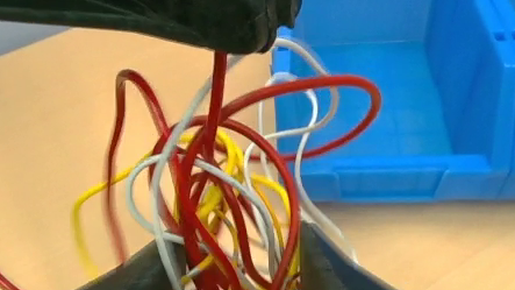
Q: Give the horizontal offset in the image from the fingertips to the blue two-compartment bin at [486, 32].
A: 16 cm to the right
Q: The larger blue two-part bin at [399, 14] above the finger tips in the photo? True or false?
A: true
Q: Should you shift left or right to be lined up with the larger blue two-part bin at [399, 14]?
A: right
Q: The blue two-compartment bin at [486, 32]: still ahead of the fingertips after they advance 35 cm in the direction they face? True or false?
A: false
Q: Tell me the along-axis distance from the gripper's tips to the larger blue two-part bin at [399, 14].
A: 33 cm
